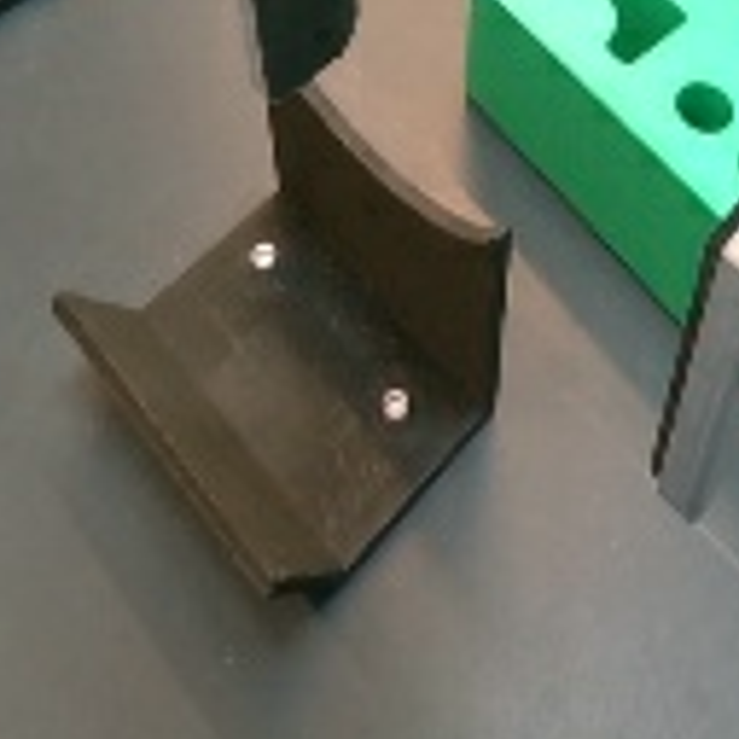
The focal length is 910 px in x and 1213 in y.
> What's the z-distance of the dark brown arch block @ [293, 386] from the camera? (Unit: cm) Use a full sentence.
The dark brown arch block @ [293, 386] is at a depth of 34.3 cm.
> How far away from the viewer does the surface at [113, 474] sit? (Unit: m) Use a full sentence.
The estimated depth of the surface at [113, 474] from the camera is 0.338 m.
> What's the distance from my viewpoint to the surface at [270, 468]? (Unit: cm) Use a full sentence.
In camera coordinates, the surface at [270, 468] has a depth of 32.8 cm.
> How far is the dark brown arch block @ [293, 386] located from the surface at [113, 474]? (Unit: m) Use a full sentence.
The straight-line distance between the dark brown arch block @ [293, 386] and the surface at [113, 474] is 0.069 m.
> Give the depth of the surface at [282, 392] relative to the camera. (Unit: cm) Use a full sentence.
The distance between the lens and the surface at [282, 392] is 34.2 cm.
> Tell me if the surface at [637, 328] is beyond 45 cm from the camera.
Nope
